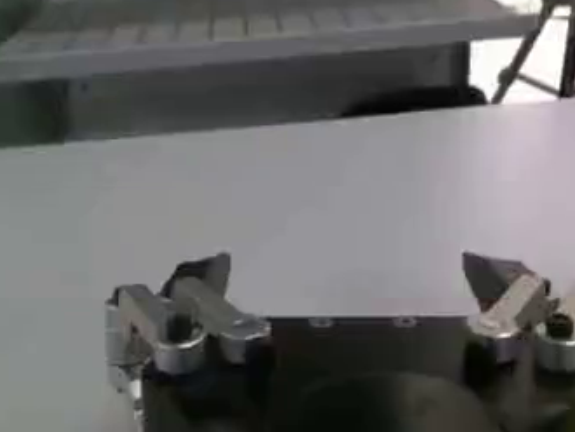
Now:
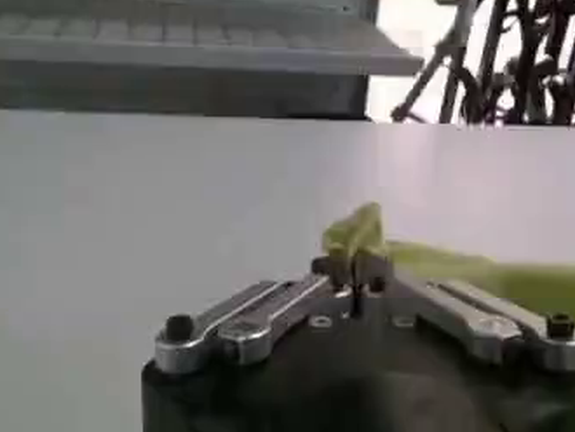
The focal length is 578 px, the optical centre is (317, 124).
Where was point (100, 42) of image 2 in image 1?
[182, 44]
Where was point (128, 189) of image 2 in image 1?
[218, 228]
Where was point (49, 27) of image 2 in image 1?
[131, 34]
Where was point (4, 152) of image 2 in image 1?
[79, 194]
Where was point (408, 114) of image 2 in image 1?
[517, 76]
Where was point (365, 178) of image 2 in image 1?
[505, 183]
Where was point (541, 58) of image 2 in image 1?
out of view
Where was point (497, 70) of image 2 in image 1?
out of view
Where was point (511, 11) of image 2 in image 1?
out of view
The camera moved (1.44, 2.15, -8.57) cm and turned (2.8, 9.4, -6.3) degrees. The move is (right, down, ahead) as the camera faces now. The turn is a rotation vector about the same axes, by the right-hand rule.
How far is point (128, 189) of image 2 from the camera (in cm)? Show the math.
Same point in image 1: (218, 228)
Lens distortion: small
Corrected for the turn = (218, 228) rotated by (-2.8, -9.4, 6.3) degrees = (102, 245)
Shift in y = 245 − 189 = 56 px
Pixels from centre = 245 − 124 = 121 px
Depth = (focal length × move down − pixels from centre × move ahead) / shift = (578 × 2.15 − 121 × (-8.57)) / 56 = (1242.7 − (-1036.97)) / 56 = 2279.67 / 56 = 40.7 cm
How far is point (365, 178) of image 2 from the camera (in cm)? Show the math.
Same point in image 1: (505, 183)
Lens distortion: small
Corrected for the turn = (505, 183) rotated by (-2.8, -9.4, 6.3) degrees = (397, 224)
Shift in y = 224 − 178 = 46 px
Pixels from centre = 224 − 124 = 100 px
Depth = (focal length × move down − pixels from centre × move ahead) / shift = (578 × 2.15 − 100 × (-8.57)) / 46 = (1242.7 − (-857)) / 46 = 2099.7 / 46 = 45.6 cm
